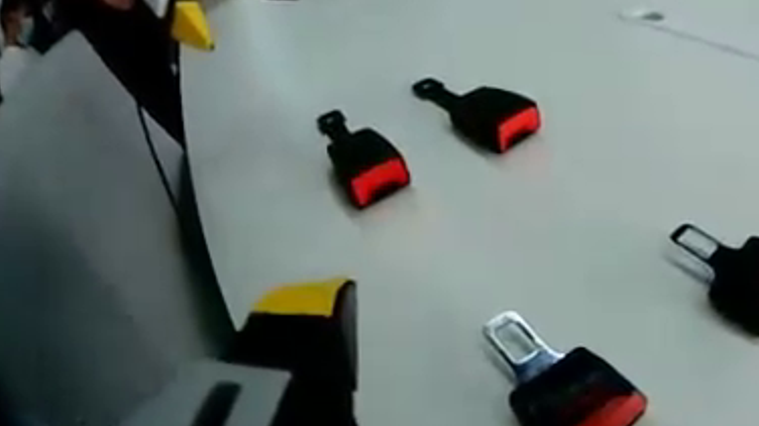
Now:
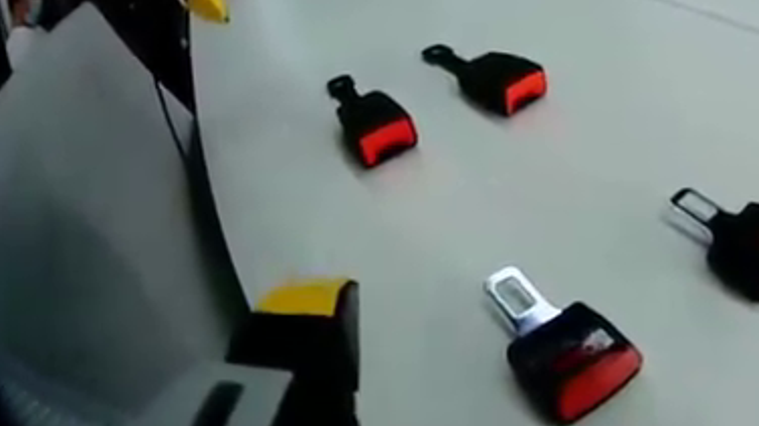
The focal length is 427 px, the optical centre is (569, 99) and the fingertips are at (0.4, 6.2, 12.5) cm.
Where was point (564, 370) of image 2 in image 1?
[569, 416]
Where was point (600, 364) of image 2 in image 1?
[605, 409]
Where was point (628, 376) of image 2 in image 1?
[633, 419]
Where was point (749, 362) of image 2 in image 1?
[752, 394]
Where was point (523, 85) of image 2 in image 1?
[517, 122]
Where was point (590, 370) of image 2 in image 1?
[595, 415]
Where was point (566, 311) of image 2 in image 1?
[568, 356]
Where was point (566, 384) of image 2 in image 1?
out of view
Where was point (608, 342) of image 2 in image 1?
[613, 386]
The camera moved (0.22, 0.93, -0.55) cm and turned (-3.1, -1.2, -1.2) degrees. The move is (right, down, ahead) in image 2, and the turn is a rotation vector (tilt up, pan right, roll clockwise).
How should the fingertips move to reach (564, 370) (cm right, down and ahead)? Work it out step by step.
Match in image 1: (569, 416)
Lens distortion: too large to triangulate
Estimated depth: about 15.5 cm
Right of the camera: about -0.2 cm
Down from the camera: about 11.6 cm
From the fingertips = (right, down, depth) - fingertips = (-0.2, 11.6, 15.5) - (0.4, 6.2, 12.5) = (-0.6, 5.4, 3.0) cm
Would the fingertips close on that exact spot? no
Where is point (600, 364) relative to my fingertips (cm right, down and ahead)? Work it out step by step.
Match in image 1: (605, 409)
Lens distortion: too large to triangulate
Estimated depth: about 15.8 cm
Right of the camera: about 1.3 cm
Down from the camera: about 11.4 cm
From the fingertips = (right, down, depth) - fingertips = (1.3, 11.4, 15.8) - (0.4, 6.2, 12.5) = (0.9, 5.2, 3.3) cm
Would the fingertips close on that exact spot? no
